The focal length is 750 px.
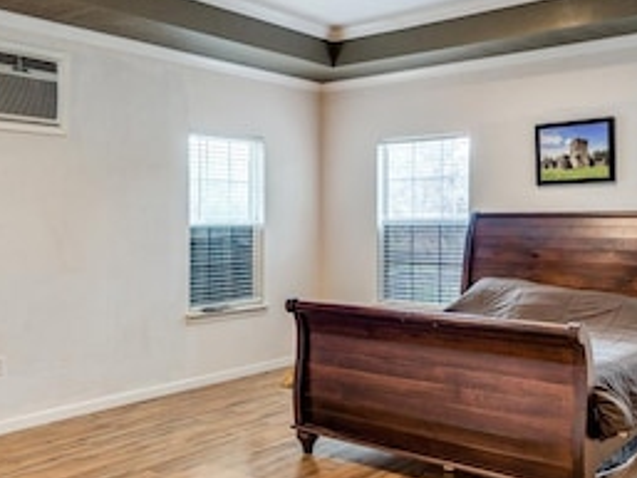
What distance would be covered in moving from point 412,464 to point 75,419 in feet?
7.37

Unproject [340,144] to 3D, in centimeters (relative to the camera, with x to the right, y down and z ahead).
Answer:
(19, -86, 682)

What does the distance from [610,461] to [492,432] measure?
754 mm

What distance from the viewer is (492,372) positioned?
3511mm

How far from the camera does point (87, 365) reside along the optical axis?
5.03m

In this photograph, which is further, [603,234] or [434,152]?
[434,152]

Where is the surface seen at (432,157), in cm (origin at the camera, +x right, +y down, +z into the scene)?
(94, -69, 629)

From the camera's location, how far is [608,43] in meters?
5.31

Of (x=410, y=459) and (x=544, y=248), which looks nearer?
(x=410, y=459)

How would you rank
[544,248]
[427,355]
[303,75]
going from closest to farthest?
[427,355], [544,248], [303,75]

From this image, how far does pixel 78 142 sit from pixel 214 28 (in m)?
1.23

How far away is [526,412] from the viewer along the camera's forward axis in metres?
3.42

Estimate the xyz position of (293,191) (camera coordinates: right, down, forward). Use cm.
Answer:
(-24, -42, 664)

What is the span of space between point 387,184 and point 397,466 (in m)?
3.08

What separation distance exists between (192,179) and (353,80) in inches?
72.7

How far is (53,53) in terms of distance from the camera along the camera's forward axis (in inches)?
186

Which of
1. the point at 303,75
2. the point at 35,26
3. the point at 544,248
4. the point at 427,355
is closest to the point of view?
the point at 427,355

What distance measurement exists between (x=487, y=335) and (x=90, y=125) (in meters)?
3.02

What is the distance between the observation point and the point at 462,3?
540 centimetres

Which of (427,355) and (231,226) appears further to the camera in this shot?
(231,226)

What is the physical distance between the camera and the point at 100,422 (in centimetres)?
479

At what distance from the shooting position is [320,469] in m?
3.96

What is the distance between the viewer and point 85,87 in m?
4.96
